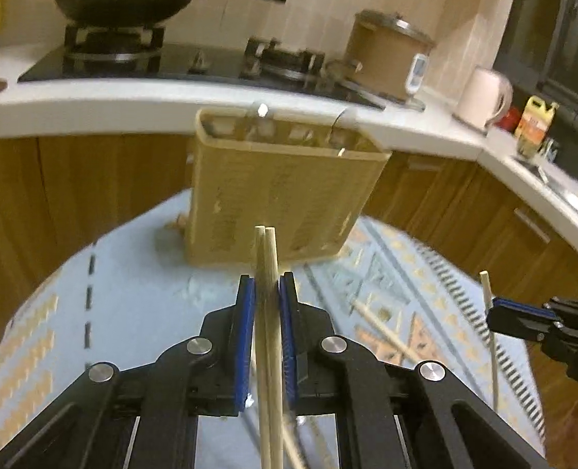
- the surface at <267, 282> range from camera: 4.8in.
- lens-to-surface at <161, 369> distance: 2.6in.
- farther item, the surface at <235, 367> vs the surface at <4, 262>: The surface at <4, 262>.
- depth margin the surface at <456, 10> over the surface at <164, 137>: 23.6in.
- the surface at <117, 308> distance to camera: 10.0in.
- the surface at <456, 10> ↔ the surface at <267, 282> distance: 60.1in.
- spatial distance the surface at <235, 367> to the surface at <164, 137>: 15.7in.
